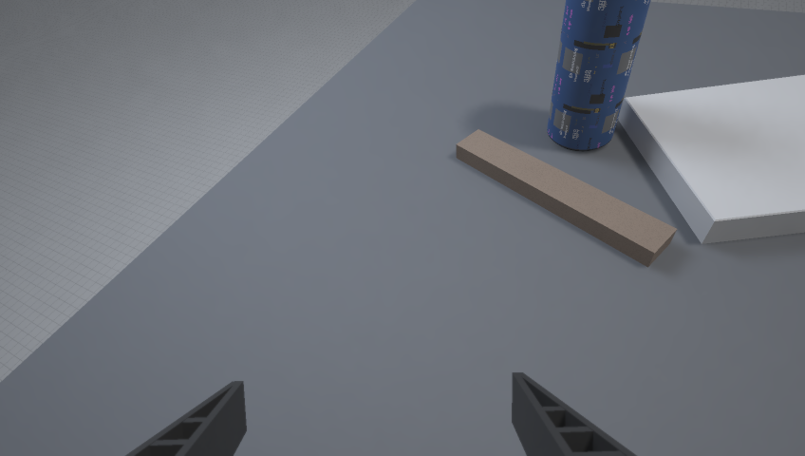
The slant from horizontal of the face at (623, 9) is 90 deg.
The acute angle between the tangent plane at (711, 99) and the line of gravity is 90 deg.
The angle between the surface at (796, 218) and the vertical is 0 deg.
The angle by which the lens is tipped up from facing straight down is 43 deg.
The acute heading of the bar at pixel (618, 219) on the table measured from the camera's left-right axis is 48 deg.
